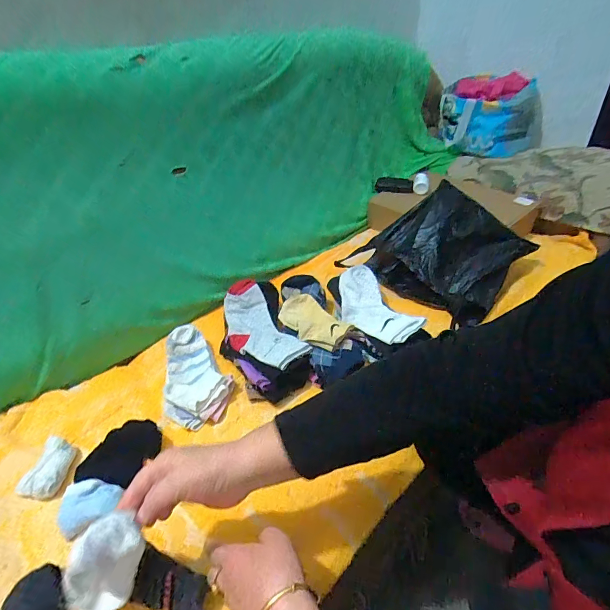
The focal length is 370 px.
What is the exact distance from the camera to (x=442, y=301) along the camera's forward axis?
79.6 centimetres

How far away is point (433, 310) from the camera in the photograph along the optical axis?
79.3 centimetres

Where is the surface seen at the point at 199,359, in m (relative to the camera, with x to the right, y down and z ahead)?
(-0.197, 0.101, 0.699)

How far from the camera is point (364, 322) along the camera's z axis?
2.314 feet

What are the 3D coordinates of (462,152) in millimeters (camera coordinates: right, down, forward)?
(510, -494, 1213)

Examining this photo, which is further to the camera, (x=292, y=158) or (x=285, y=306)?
(x=292, y=158)

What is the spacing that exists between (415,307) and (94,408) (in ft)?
2.140

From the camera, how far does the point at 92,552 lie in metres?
0.308

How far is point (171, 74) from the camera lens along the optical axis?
0.713 meters

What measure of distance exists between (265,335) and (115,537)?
405 mm

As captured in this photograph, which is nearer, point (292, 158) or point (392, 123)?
point (292, 158)

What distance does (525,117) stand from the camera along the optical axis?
1.122 meters

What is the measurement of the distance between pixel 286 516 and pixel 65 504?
286 mm

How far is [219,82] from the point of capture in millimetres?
791

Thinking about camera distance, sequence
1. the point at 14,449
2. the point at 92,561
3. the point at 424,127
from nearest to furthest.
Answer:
the point at 92,561, the point at 14,449, the point at 424,127

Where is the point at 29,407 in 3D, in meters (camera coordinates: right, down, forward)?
(-0.473, 0.176, 0.643)

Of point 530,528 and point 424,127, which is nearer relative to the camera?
point 530,528

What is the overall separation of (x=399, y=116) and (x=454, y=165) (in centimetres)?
24.6

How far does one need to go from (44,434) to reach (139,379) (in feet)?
0.533

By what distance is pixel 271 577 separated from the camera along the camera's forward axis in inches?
13.08

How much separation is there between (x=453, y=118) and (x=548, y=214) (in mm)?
423

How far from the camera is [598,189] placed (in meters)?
0.929

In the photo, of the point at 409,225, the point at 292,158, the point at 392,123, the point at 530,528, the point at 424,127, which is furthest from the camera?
the point at 424,127
